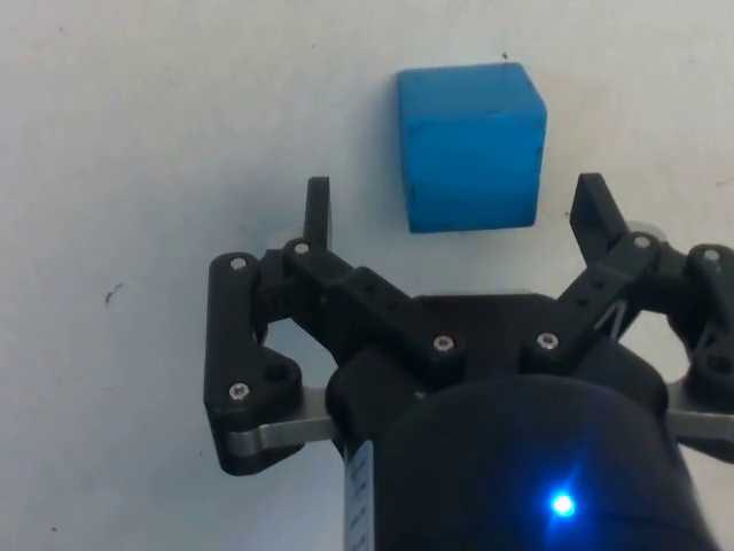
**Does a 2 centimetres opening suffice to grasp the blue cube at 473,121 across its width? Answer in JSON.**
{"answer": false}

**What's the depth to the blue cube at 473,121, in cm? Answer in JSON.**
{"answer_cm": 24.3}

